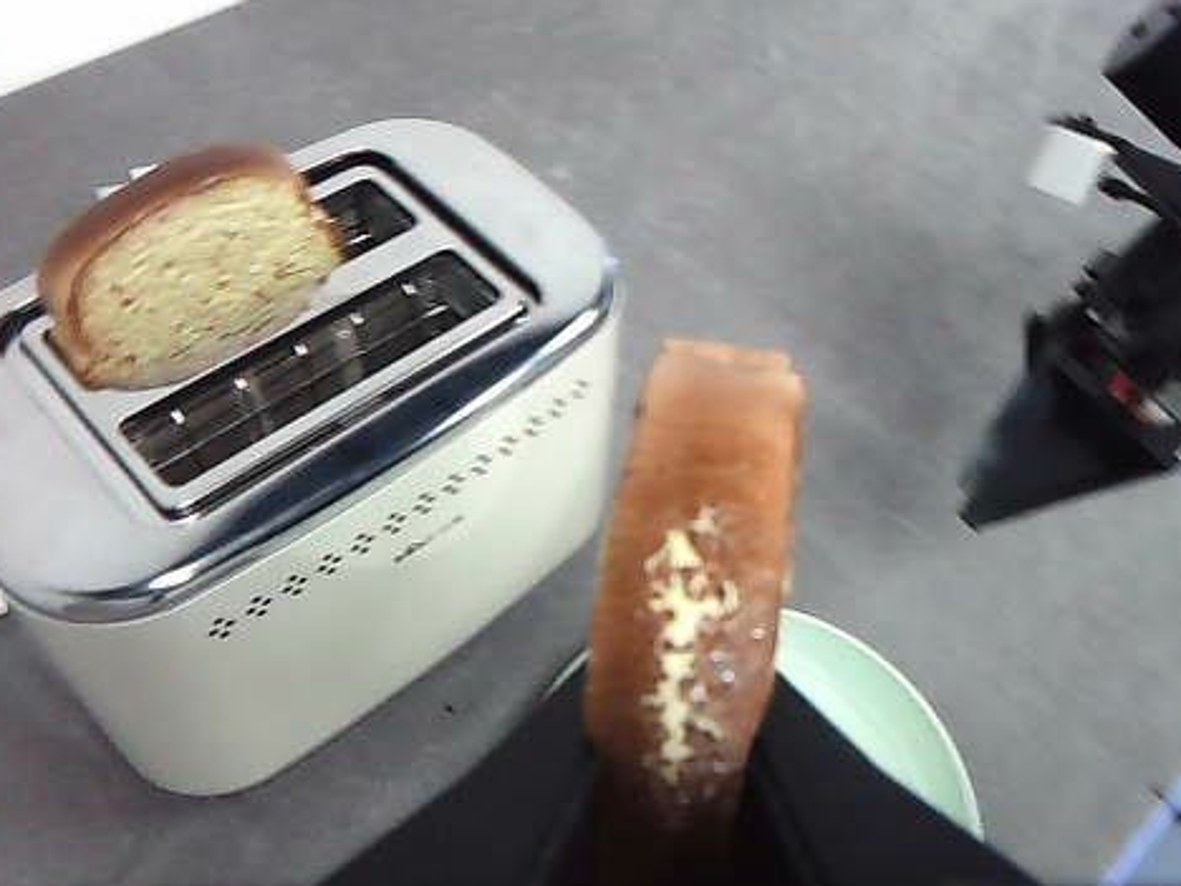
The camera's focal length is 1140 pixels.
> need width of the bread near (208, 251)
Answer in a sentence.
That'd be about 2.7 inches.
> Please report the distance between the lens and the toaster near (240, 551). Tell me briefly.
14.7 inches.
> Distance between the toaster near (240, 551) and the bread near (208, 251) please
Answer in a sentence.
My estimate is 4.2 inches.
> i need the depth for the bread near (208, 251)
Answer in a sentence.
I'd estimate 15.7 inches.
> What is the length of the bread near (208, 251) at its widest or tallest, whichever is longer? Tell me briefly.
close to 3.8 inches
